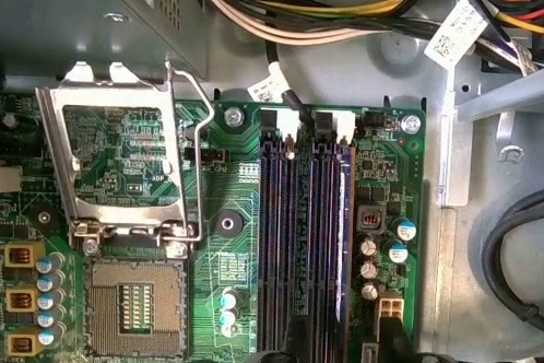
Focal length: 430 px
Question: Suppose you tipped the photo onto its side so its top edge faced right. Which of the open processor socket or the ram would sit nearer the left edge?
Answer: The open processor socket

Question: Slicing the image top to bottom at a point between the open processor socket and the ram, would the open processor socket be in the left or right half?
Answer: Left

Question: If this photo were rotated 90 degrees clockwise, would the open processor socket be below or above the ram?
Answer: Above

